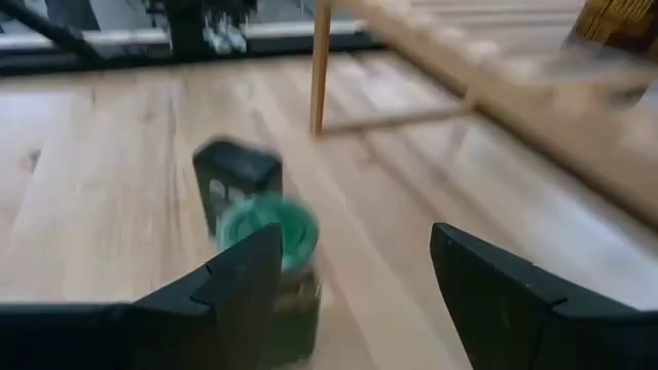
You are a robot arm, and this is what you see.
Right now, the green-lidded jar at (297, 232) is 0.044 metres from the gripper tips.
